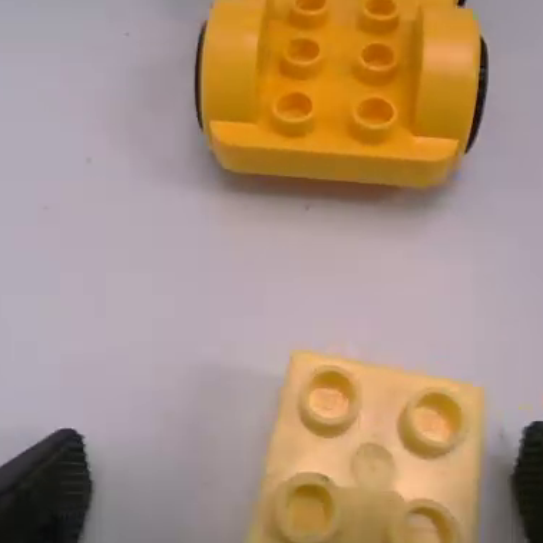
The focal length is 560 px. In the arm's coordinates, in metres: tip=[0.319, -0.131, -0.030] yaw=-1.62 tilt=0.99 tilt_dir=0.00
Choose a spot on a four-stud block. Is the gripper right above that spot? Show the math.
Four-stud block: pixel (325, 517)
Where the gripper would land: (304, 457)
Gap right in the image ≈ 0.004 m
Gap up in the image ≈ -0.010 m
Image right, in the arm's axes = (cos(yaw), sin(yaw)) = (cos(-1.62), sin(-1.62)) = (-0.049, -0.999)
Image up, in the arm's axes = (-sin(yaw), cos(yaw)) = (0.999, -0.049)
Move = gap right × image right + gap up × image up = 0.004 × (-0.049, -0.999) + (-0.010) × (0.999, -0.049) = (-0.010, -0.004) m
Target = tip + move = (0.319, -0.131) + (-0.010, -0.004) = (0.309, -0.135) m
Distance to move = √((-0.010)² + (-0.004)²) = 0.011 m
Lined up (within 0.02 m)? 0.011 < 0.02, so yes
